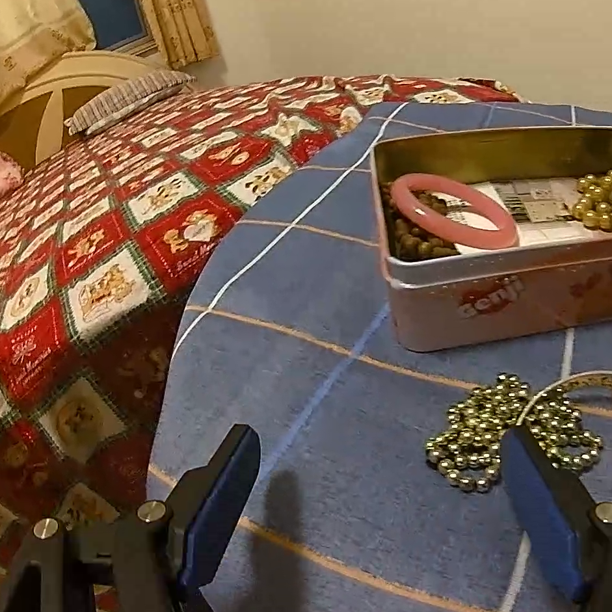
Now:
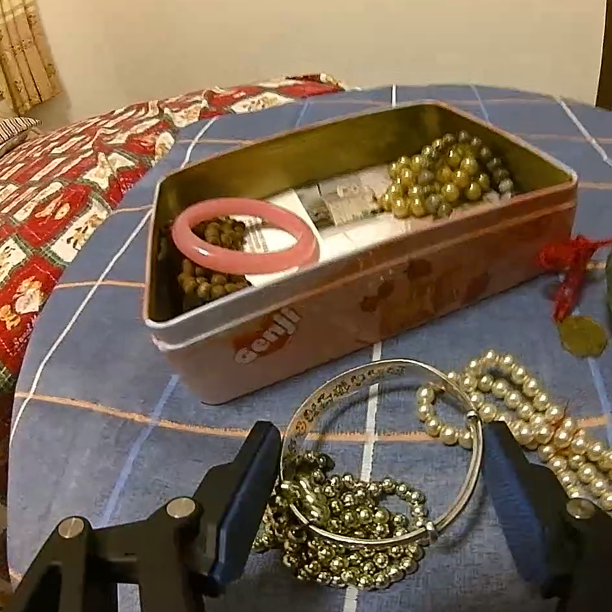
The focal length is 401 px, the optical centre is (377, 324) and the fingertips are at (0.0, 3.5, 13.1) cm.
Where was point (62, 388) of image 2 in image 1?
[249, 309]
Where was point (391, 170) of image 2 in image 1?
[579, 184]
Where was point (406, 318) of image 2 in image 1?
[597, 312]
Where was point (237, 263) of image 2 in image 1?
[452, 232]
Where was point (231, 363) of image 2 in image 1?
[451, 314]
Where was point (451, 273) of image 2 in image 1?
out of view
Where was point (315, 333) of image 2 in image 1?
[525, 306]
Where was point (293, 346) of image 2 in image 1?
[505, 313]
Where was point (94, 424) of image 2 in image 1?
[289, 346]
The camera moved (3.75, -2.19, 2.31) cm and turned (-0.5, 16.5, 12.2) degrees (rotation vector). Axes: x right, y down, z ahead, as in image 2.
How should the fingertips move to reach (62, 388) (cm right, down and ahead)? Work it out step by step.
In image 1: (249, 309)
Lens distortion: too large to triangulate
Estimated depth ≈ 15.7 cm
Right of the camera ≈ -16.2 cm
Down from the camera ≈ 3.3 cm
From the fingertips = (right, down, depth) - fingertips = (-16.2, 3.3, 15.7) - (0.0, 3.5, 13.1) = (-16.2, -0.2, 2.6) cm
If I closed now, would that point be between the fingertips? no
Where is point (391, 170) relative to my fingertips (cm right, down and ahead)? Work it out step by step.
In image 1: (579, 184)
Lens distortion: too large to triangulate
Estimated depth ≈ 26.3 cm
Right of the camera ≈ 0.9 cm
Down from the camera ≈ -10.6 cm
From the fingertips = (right, down, depth) - fingertips = (0.9, -10.6, 26.3) - (0.0, 3.5, 13.1) = (0.9, -14.1, 13.2) cm
If I closed now, would that point be between the fingertips? no
